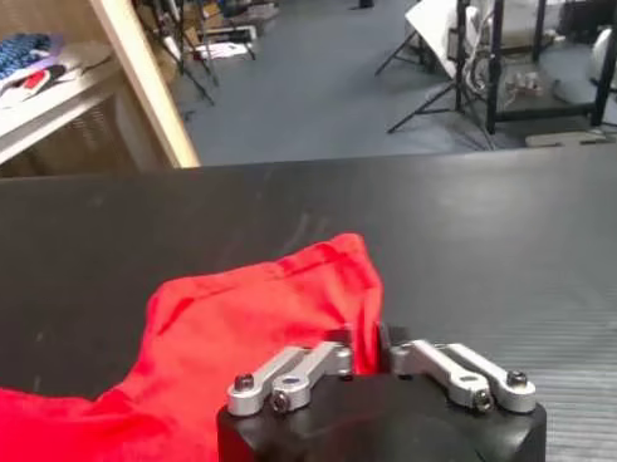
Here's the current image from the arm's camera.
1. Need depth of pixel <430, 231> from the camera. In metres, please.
0.281 metres
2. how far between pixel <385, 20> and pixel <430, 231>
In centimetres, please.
448.5 centimetres
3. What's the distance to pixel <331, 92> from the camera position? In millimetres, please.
2878 millimetres
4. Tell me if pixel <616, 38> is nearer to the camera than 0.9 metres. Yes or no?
No
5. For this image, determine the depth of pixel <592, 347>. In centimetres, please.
19.0 centimetres
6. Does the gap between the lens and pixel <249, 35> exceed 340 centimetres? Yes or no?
Yes
